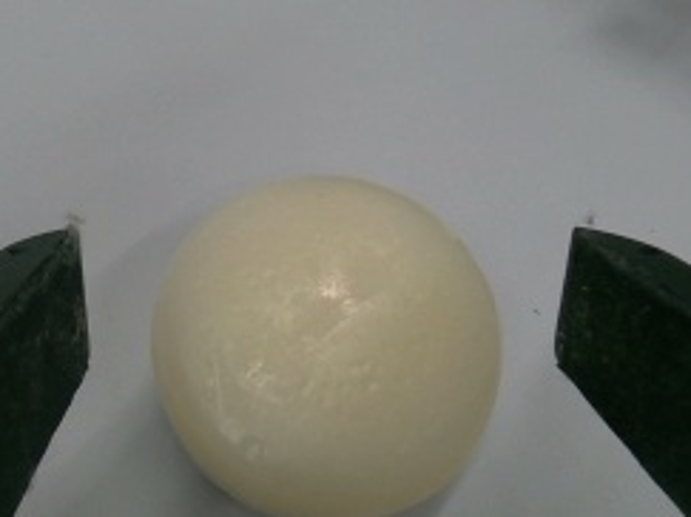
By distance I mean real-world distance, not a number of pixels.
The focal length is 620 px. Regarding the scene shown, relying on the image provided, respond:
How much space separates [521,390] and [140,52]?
5.59 inches

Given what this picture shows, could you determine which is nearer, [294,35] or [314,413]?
[314,413]

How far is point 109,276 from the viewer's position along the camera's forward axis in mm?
144

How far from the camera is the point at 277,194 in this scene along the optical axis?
123 millimetres

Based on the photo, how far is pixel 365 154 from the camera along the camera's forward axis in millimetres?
175

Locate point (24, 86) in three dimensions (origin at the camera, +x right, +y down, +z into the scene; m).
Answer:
(-0.094, -0.050, 0.167)

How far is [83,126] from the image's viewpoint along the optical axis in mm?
164

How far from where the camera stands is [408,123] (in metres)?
0.184

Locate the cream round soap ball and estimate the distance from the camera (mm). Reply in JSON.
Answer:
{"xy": [328, 347], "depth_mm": 107}

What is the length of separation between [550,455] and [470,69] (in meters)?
0.116

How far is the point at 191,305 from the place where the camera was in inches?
4.34

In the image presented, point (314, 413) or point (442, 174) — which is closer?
point (314, 413)

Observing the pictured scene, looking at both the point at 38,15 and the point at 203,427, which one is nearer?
the point at 203,427

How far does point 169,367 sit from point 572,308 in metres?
0.068

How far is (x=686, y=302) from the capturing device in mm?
81

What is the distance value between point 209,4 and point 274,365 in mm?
140

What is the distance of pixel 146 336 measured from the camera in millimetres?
139

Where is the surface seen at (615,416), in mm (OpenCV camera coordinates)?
(37, 22, 92)
